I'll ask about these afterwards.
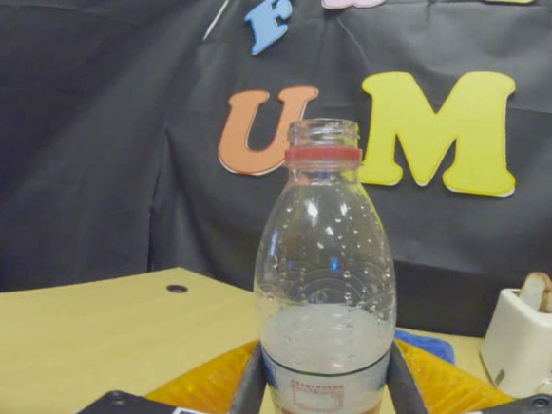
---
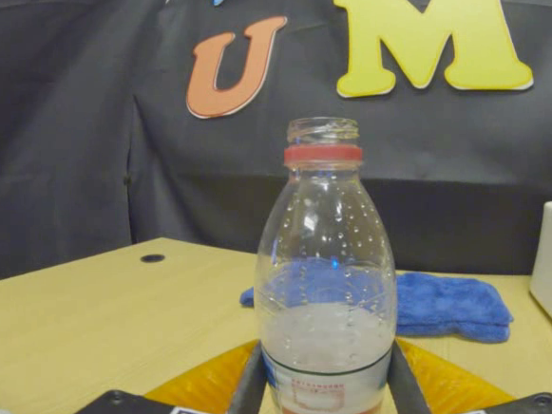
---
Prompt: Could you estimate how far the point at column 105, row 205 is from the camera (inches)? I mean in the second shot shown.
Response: 39.8

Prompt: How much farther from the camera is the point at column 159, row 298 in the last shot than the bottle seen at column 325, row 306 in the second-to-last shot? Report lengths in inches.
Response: 13.3

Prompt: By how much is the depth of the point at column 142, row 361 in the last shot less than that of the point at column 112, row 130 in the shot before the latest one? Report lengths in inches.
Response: 32.0

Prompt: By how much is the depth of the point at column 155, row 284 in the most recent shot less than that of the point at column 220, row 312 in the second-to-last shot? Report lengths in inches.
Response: 5.9

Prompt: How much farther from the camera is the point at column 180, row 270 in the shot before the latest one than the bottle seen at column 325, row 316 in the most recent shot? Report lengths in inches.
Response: 34.0

